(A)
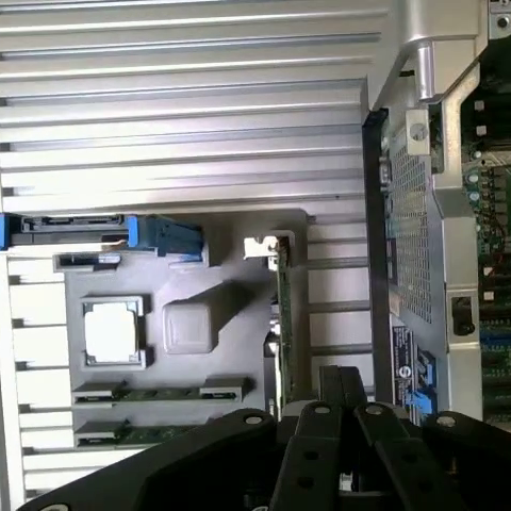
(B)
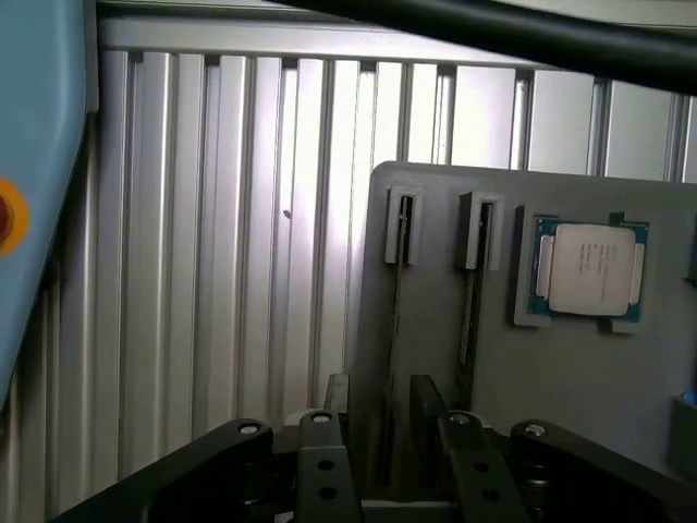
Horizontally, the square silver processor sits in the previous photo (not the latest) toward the left.
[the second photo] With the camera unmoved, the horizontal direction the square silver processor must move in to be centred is left.
